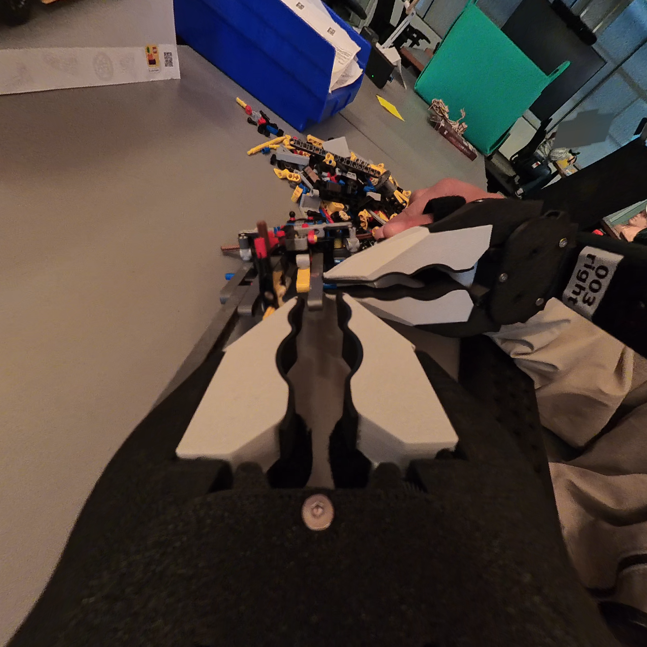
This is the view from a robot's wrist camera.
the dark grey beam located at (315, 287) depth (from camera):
15.2 cm
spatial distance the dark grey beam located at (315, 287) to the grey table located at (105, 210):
16.1 cm
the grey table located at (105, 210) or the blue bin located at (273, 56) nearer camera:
The grey table
